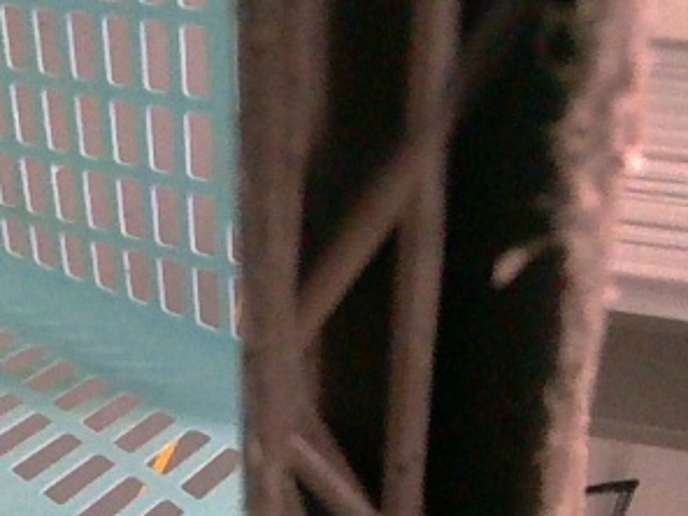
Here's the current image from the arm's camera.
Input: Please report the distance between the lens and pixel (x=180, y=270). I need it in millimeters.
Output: 302 mm.
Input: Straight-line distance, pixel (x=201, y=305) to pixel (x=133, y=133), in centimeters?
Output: 6.0 cm.
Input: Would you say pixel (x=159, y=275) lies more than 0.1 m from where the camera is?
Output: Yes.
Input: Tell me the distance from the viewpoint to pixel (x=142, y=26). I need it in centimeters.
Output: 27.5 cm.
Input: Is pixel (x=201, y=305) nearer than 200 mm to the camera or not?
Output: No.
